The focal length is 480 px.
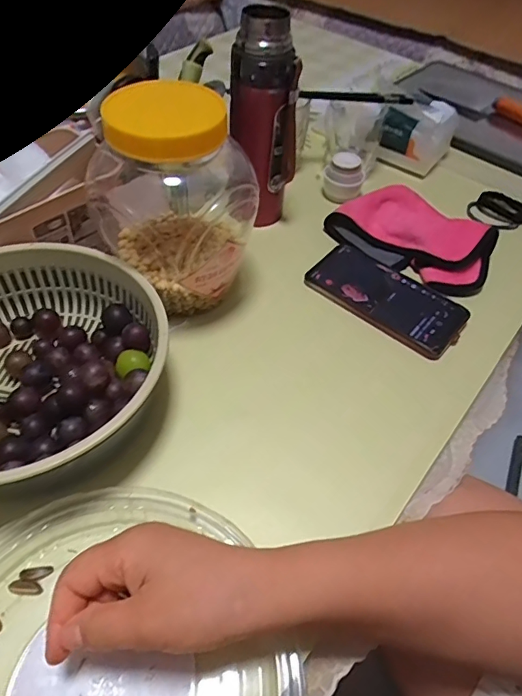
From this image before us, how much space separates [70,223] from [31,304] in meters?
0.089

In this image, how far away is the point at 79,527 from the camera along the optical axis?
351mm

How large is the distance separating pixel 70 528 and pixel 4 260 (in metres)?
0.243

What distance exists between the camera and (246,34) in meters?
0.455

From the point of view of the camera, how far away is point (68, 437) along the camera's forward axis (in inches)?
14.72

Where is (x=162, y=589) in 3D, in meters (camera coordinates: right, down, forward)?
(-0.051, 0.125, 0.249)

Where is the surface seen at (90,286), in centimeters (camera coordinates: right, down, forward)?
(-16.2, -5.9, 45.9)

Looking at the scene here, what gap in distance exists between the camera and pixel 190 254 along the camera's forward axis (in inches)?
16.06

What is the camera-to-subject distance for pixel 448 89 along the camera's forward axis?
0.874 meters

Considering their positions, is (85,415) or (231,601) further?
(85,415)

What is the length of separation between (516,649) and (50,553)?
30.3 cm

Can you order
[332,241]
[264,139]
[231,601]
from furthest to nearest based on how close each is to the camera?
[332,241], [264,139], [231,601]

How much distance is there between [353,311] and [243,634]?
0.332m

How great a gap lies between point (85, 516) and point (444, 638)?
25.0 cm

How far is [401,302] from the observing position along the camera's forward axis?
1.653 feet

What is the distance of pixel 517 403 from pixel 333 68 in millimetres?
814

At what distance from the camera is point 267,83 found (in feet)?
1.563

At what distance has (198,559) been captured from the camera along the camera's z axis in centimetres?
26.1

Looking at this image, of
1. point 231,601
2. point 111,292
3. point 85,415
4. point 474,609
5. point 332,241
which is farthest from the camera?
point 332,241

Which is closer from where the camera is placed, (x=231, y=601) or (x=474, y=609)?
(x=231, y=601)

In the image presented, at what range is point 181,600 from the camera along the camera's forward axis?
0.811 ft

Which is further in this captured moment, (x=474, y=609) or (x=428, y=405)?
(x=428, y=405)

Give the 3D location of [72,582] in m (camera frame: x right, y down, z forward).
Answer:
(-0.106, 0.131, 0.270)
